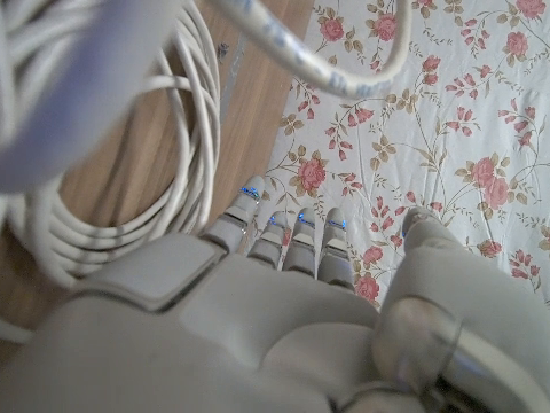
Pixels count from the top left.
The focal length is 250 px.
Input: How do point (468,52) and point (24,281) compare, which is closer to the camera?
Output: Point (24,281), it seems.
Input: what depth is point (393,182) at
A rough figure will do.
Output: Around 50 cm.
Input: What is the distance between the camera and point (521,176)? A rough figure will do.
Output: Approximately 47 cm.
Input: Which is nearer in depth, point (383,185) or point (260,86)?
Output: Point (260,86).
